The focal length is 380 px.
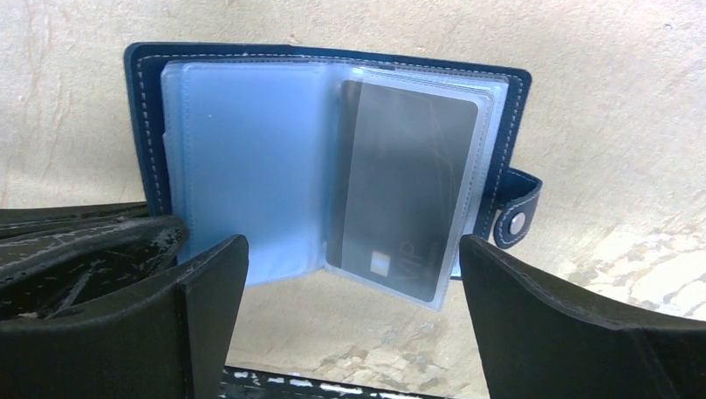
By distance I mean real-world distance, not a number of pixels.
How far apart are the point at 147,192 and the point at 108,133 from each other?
0.06 metres

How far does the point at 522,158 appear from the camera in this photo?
0.17 m

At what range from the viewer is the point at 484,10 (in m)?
0.15

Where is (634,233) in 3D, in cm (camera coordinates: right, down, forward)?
(14.5, 1.8, 19.1)

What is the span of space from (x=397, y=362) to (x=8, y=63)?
0.24 meters

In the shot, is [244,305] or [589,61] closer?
[589,61]

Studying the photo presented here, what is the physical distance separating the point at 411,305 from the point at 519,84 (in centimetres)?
12.4

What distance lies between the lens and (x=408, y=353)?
0.22 meters

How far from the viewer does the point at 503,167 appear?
0.520 ft

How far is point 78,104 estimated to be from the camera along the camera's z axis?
6.29 inches

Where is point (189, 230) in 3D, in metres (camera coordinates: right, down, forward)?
(-0.059, 0.011, 0.137)

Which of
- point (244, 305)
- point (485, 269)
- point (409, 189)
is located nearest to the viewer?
point (485, 269)

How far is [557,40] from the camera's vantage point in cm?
15.3

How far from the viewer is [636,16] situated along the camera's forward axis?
0.493 feet

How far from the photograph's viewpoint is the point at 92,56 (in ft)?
0.50

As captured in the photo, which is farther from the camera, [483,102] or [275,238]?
[275,238]

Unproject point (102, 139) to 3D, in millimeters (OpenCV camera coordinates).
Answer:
(-110, -26, 166)

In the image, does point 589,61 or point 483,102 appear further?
point 589,61

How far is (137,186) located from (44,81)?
0.177 feet

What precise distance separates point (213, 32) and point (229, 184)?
0.203ft

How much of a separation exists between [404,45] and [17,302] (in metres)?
0.15

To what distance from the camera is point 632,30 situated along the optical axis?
15.2 centimetres

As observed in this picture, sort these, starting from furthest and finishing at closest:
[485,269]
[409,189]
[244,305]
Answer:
[244,305]
[409,189]
[485,269]
